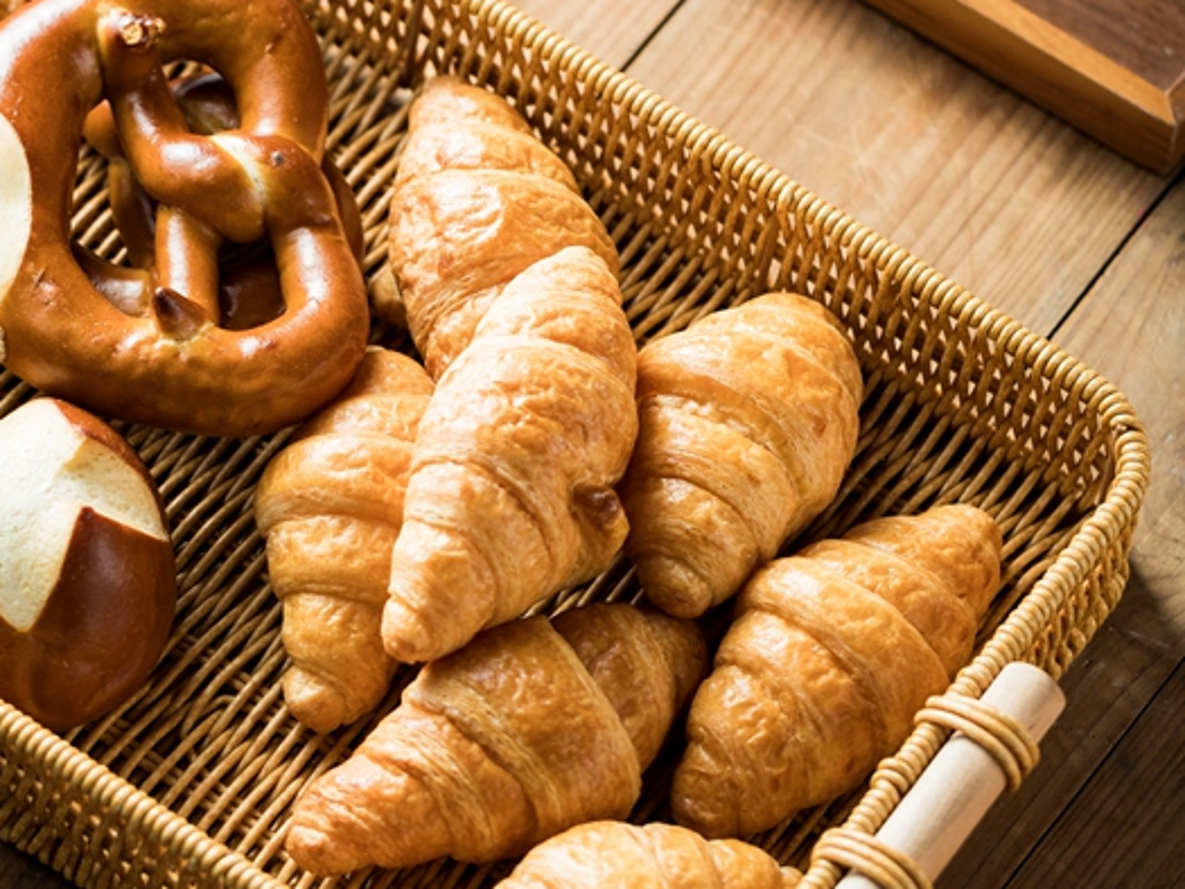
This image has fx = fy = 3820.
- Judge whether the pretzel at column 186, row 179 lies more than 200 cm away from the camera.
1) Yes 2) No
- 2
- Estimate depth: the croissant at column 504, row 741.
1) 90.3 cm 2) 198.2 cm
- 1
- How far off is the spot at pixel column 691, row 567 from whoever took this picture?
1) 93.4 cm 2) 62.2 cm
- 1
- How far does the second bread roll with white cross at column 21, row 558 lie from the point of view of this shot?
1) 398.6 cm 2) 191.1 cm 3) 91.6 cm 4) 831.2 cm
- 3
